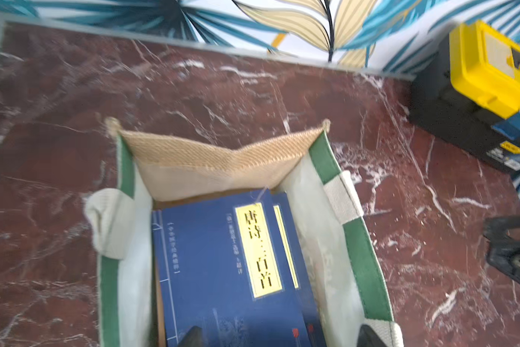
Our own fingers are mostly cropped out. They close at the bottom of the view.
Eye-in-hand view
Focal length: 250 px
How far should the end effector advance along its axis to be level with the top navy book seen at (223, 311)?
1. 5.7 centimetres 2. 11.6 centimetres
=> 2.
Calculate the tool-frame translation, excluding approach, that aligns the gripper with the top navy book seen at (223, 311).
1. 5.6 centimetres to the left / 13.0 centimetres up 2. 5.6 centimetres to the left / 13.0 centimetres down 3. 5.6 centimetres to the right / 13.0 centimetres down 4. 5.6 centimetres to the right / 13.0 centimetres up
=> 2.
